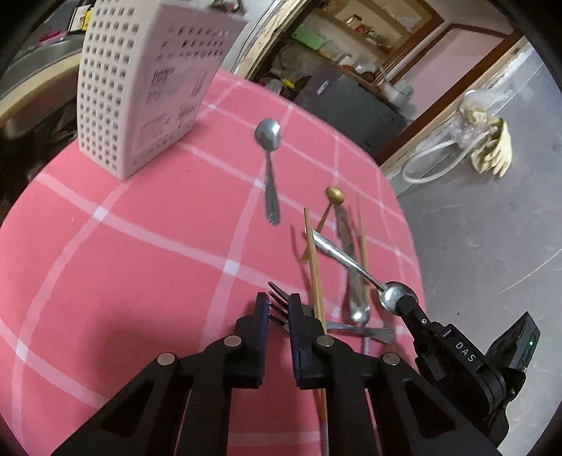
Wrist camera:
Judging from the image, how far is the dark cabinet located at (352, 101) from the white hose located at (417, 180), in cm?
53.8 centimeters
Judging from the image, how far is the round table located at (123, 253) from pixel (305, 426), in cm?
16.5 centimeters
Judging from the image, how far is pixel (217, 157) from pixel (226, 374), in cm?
19.9 centimeters
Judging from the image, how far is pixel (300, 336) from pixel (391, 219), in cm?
31.7 centimeters
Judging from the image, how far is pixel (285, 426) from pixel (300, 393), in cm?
2.7 centimeters
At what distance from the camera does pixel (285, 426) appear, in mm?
102 millimeters
